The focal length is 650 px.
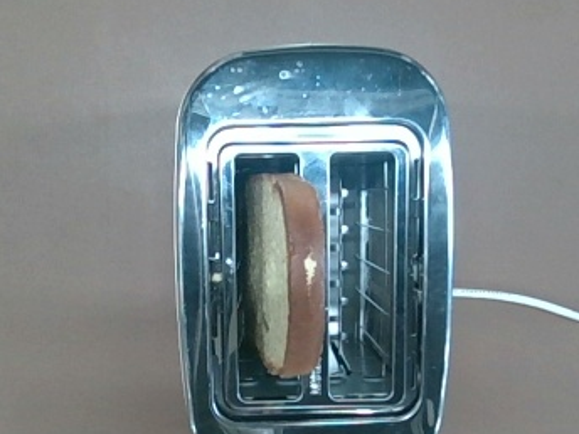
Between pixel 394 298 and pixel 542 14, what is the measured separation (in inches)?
12.23

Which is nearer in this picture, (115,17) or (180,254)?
(180,254)

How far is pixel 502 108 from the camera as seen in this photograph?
0.553 m

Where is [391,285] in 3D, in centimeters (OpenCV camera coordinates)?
(6.0, 4.1, 38.5)

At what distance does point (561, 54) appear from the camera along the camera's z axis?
55.5 cm

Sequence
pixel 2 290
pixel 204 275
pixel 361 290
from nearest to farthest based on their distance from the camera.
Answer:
1. pixel 204 275
2. pixel 361 290
3. pixel 2 290

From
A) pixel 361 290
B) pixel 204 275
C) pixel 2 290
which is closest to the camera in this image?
pixel 204 275

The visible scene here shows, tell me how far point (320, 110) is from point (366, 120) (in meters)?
0.025

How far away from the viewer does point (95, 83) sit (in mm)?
533

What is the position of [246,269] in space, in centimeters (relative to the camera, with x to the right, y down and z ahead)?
(-2.6, 3.2, 38.4)

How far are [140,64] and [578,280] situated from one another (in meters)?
0.406

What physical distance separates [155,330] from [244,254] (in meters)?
0.192

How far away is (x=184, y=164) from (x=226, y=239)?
47 mm

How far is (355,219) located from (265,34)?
0.600ft

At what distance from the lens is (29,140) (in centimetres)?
53.1

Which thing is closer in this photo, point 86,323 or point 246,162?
point 246,162

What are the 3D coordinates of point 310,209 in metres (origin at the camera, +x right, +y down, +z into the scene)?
(0.010, -0.003, 0.314)

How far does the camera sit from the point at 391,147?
364mm

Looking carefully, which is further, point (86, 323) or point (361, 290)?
point (86, 323)

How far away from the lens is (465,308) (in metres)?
0.555

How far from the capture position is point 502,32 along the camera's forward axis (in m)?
0.551

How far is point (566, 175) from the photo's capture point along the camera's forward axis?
1.831 ft

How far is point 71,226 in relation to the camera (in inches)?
21.04
